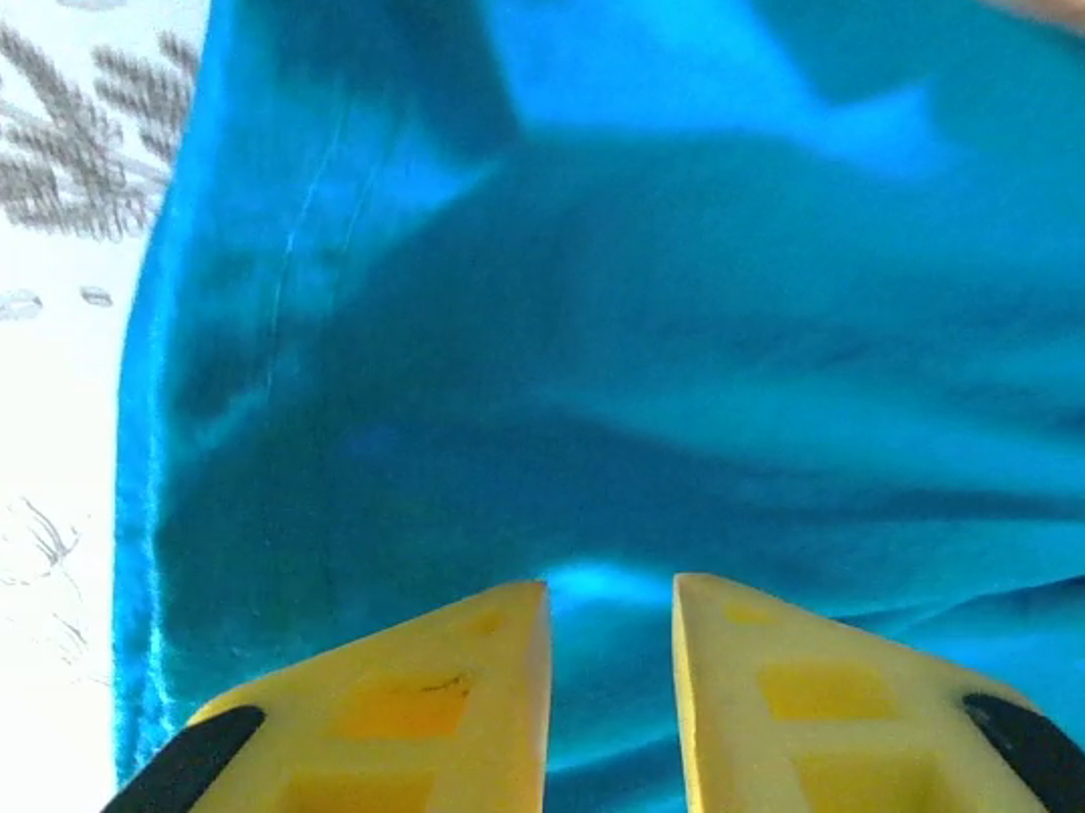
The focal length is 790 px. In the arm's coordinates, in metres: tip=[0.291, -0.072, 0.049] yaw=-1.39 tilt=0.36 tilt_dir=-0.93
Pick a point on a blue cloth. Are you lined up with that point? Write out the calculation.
Blue cloth: pixel (624, 233)
Where the gripper would land: (542, 489)
Offset right in the picture: about 0.013 m
Offset up in the picture: about 0.040 m
Picture right, in the arm's axes = (cos(yaw), sin(yaw)) = (cos(-1.39), sin(-1.39)) = (0.180, -0.984)
Picture up, in the arm's axes = (-sin(yaw), cos(yaw)) = (0.984, 0.180)
Move = offset right * picture right + offset up * picture up = 0.013 * (0.180, -0.984) + 0.040 * (0.984, 0.180) = (0.042, -0.006) m
Target = tip + move = (0.291, -0.072) + (0.042, -0.006) = (0.333, -0.078) m
Distance to move = sqrt(0.042^2 + (-0.006)^2) = 0.042 m
Lined up (within 0.02 m)? 0.042 >= 0.02, so no
